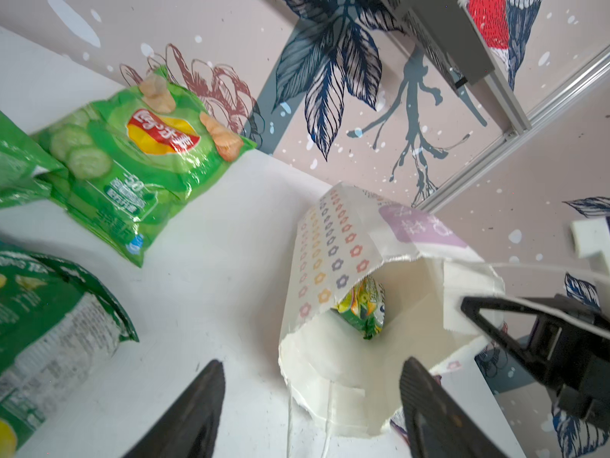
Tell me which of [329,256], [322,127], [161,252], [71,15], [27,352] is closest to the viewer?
[27,352]

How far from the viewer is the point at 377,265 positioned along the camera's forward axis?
224 mm

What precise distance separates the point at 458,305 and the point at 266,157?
1.524 feet

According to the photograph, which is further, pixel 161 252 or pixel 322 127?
pixel 322 127

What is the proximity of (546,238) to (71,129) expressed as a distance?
2.976ft

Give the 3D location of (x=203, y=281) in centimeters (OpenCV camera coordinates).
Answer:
(-12.6, 6.1, 32.4)

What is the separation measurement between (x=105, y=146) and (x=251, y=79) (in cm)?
30.8

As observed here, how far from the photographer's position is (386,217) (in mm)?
291

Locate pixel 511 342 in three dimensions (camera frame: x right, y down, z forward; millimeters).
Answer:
(194, 99, 238)

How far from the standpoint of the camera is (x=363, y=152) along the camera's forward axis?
2.241 ft

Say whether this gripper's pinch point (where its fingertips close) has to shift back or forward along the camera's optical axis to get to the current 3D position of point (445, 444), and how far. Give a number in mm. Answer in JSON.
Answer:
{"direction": "back", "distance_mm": 29}

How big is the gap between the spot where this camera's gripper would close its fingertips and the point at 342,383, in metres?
0.298

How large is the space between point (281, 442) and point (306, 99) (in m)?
0.543

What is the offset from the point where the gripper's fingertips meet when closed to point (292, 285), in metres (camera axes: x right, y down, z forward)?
(-0.016, 0.011, 0.204)

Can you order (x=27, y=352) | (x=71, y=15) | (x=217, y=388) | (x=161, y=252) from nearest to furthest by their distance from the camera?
(x=217, y=388)
(x=27, y=352)
(x=161, y=252)
(x=71, y=15)

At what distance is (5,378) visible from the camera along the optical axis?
0.157 metres

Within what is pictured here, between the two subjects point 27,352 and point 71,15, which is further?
point 71,15

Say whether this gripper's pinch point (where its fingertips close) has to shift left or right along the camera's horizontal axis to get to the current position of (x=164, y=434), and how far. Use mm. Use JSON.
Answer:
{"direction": "left", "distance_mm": 35}

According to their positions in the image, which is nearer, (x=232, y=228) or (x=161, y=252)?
(x=161, y=252)

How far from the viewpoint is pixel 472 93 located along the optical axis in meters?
0.613

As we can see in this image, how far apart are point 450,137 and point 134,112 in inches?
28.96

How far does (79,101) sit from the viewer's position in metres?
0.363

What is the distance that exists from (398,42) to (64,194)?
1.918ft

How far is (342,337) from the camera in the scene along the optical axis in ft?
1.307

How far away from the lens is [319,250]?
1.004ft

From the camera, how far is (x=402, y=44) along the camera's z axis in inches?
19.91

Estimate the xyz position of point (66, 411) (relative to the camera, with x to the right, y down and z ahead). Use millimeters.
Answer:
(-179, 128, 201)
